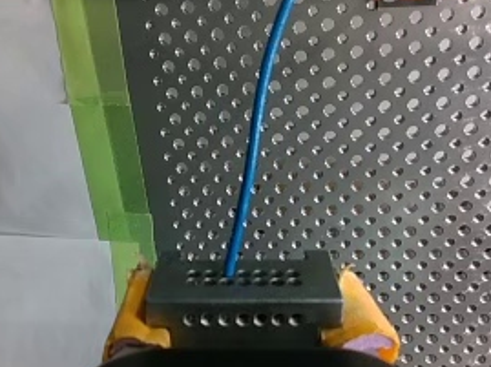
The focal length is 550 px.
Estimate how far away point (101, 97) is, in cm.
43.5
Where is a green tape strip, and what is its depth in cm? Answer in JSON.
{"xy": [84, 59], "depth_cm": 42.5}
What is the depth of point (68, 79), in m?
0.433
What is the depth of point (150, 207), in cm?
46.4
